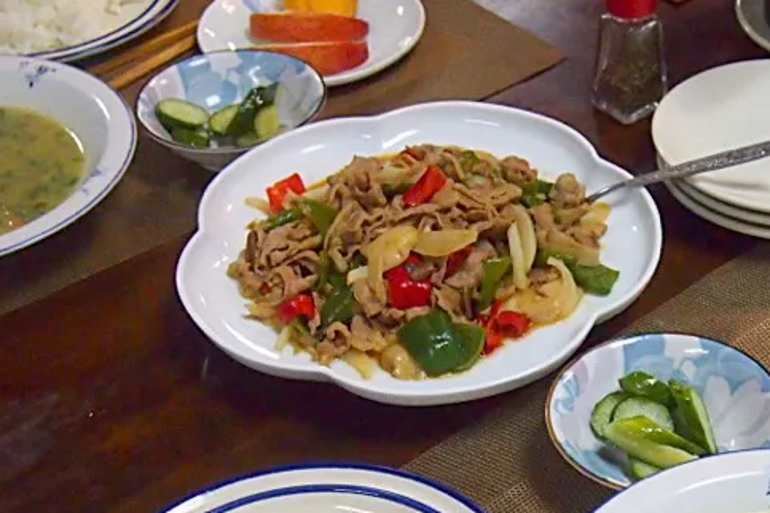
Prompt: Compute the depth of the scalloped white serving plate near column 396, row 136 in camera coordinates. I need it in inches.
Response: 41.5 inches

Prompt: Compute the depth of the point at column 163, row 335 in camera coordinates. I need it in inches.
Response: 37.4 inches

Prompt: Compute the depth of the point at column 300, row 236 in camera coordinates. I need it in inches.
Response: 37.5 inches

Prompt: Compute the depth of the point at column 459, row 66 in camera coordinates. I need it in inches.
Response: 45.6 inches

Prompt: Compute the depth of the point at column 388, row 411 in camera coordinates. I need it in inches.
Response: 35.4 inches

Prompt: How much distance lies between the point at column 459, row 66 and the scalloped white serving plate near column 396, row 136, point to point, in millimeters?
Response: 126 millimeters

